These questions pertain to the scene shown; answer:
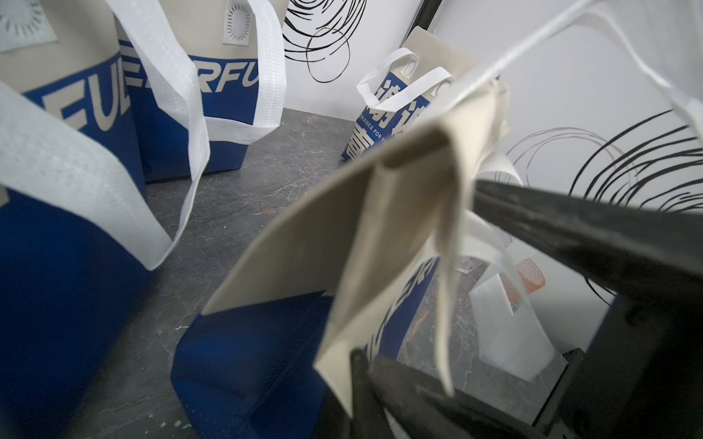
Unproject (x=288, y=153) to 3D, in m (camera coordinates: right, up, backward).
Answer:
(-0.119, 0.126, -0.485)

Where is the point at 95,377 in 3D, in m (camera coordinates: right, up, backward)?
(-0.191, -0.110, -0.184)

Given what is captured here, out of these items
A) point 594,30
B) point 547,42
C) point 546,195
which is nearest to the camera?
point 546,195

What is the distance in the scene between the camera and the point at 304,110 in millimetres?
688

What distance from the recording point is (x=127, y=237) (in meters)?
0.086

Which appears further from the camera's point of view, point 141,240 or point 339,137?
point 339,137

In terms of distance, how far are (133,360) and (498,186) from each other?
278 millimetres

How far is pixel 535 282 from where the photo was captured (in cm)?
40.0

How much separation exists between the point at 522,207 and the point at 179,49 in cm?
15.8

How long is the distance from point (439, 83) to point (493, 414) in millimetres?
389

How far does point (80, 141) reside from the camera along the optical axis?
72 millimetres

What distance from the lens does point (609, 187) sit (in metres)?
0.413

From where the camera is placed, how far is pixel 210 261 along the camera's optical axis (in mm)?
279

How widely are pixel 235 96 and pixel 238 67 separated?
2.9 cm

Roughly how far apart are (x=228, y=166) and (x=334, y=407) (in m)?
0.375

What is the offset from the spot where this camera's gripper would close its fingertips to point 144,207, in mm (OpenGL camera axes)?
(-83, 56, -3)

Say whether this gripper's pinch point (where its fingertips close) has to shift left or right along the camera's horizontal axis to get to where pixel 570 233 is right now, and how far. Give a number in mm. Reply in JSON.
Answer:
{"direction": "right", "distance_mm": 53}

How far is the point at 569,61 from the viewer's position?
0.442 meters

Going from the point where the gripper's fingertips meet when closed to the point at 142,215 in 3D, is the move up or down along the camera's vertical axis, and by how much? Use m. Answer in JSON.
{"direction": "up", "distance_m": 0.053}

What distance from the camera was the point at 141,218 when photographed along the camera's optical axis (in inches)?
3.74

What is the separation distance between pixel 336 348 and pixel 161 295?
0.243 metres

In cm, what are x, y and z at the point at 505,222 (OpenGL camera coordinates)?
(4.6, 0.0, -7.2)

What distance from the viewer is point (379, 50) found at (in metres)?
0.673

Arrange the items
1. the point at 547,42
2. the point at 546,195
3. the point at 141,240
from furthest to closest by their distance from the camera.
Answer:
1. the point at 547,42
2. the point at 141,240
3. the point at 546,195

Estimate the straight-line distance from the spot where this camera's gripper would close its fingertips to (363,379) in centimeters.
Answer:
2.2

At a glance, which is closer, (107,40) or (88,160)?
(88,160)

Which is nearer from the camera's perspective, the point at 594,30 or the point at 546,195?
the point at 546,195
